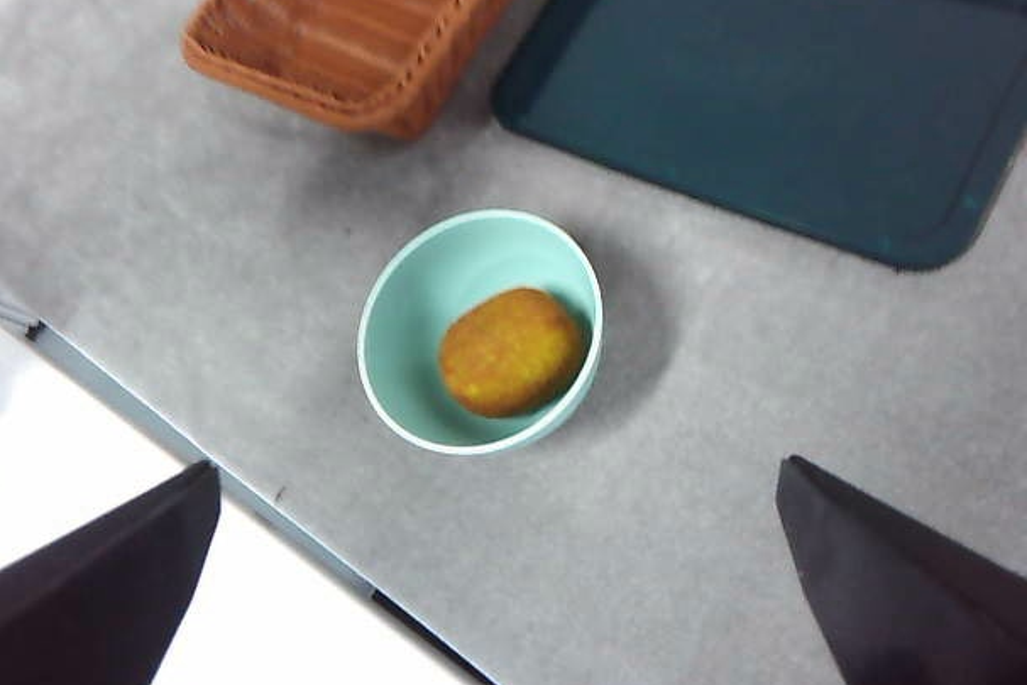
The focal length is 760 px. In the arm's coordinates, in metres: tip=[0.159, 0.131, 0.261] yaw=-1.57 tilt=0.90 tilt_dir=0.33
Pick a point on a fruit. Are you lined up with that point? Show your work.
Fruit: pixel (513, 352)
Where the gripper would land, going straight down: (709, 613)
Error right in the picture: about -0.069 m
Error up in the picture: about 0.108 m
Picture right, in the arm's axes = (cos(yaw), sin(yaw)) = (cos(-1.57), sin(-1.57)) = (0.001, -1.000)
Picture up, in the arm's axes = (-sin(yaw), cos(yaw)) = (1.000, 0.001)
Move = error right * picture right + error up * picture up = -0.069 * (0.001, -1.000) + 0.108 * (1.000, 0.001) = (0.108, 0.069) m
Target = tip + move = (0.159, 0.131) + (0.108, 0.069) = (0.267, 0.200) m
Distance to move = sqrt(0.108^2 + 0.069^2) = 0.128 m
Lined up (within 0.02 m)? 0.128 >= 0.02, so no
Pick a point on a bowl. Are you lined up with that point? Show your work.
Bowl: pixel (483, 252)
Where the gripper would land, going straight down: (709, 613)
Error right in the picture: about -0.090 m
Error up in the picture: about 0.170 m
Picture right, in the arm's axes = (cos(yaw), sin(yaw)) = (cos(-1.57), sin(-1.57)) = (0.001, -1.000)
Picture up, in the arm's axes = (-sin(yaw), cos(yaw)) = (1.000, 0.001)
Move = error right * picture right + error up * picture up = -0.090 * (0.001, -1.000) + 0.170 * (1.000, 0.001) = (0.170, 0.090) m
Target = tip + move = (0.159, 0.131) + (0.170, 0.090) = (0.329, 0.221) m
Distance to move = sqrt(0.170^2 + 0.090^2) = 0.192 m
Lined up (within 0.02 m)? 0.192 >= 0.02, so no
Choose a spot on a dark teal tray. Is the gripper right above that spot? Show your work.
Dark teal tray: pixel (829, 98)
Where the gripper would land, going straight down: (709, 613)
Error right in the picture: about 0.088 m
Error up in the picture: about 0.242 m
Picture right, in the arm's axes = (cos(yaw), sin(yaw)) = (cos(-1.57), sin(-1.57)) = (0.001, -1.000)
Picture up, in the arm's axes = (-sin(yaw), cos(yaw)) = (1.000, 0.001)
Move = error right * picture right + error up * picture up = 0.088 * (0.001, -1.000) + 0.242 * (1.000, 0.001) = (0.242, -0.088) m
Target = tip + move = (0.159, 0.131) + (0.242, -0.088) = (0.401, 0.043) m
Distance to move = sqrt(0.242^2 + (-0.088)^2) = 0.258 m
Lined up (within 0.02 m)? 0.258 >= 0.02, so no
